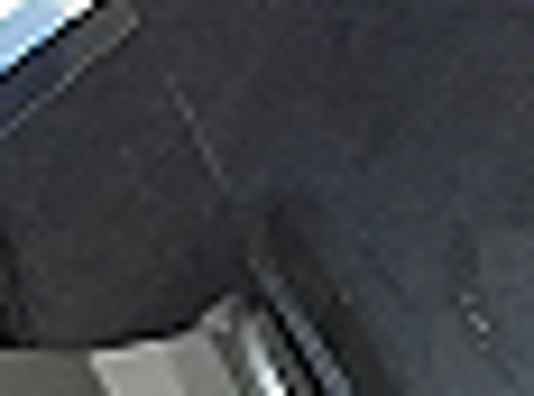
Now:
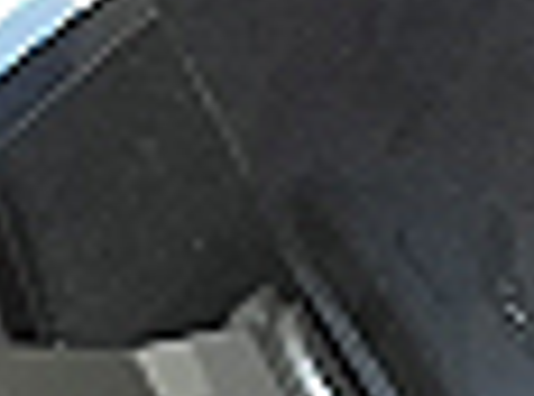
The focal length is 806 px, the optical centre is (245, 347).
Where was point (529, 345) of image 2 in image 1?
[491, 354]
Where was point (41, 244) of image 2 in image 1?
[20, 249]
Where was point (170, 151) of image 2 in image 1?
[148, 160]
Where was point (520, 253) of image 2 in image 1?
[483, 265]
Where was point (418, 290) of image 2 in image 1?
[384, 300]
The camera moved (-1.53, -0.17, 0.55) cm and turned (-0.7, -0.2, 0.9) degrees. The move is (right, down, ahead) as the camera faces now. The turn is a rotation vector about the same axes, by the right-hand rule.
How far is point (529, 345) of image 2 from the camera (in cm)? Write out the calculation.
In image 1: (491, 354)
Lens distortion: small
Without the rotation = (491, 354) rotated by (0.7, 0.2, -0.9) degrees = (494, 340)
Disparity in x = 494 - 529 = -35 px
Pixels from centre = 494 - 245 = 249 px
Depth = (focal length * move right - pixels from centre * move ahead) / disparity = (806 * (-1.53) - 249 * 0.55) / (-35) = (-1233.18 - 136.95) / (-35) = -1370.13 / (-35) = 39.1 cm
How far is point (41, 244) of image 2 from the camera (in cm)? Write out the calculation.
In image 1: (20, 249)
Lens distortion: small
Without the rotation = (20, 249) rotated by (0.7, 0.2, -0.9) degrees = (21, 243)
Disparity in x = 21 - 41 = -20 px
Pixels from centre = 21 - 245 = -224 px
Depth = (focal length * move right - pixels from centre * move ahead) / disparity = (806 * (-1.53) - (-224) * 0.55) / (-20) = (-1233.18 - (-123.2)) / (-20) = -1109.98 / (-20) = 55.5 cm
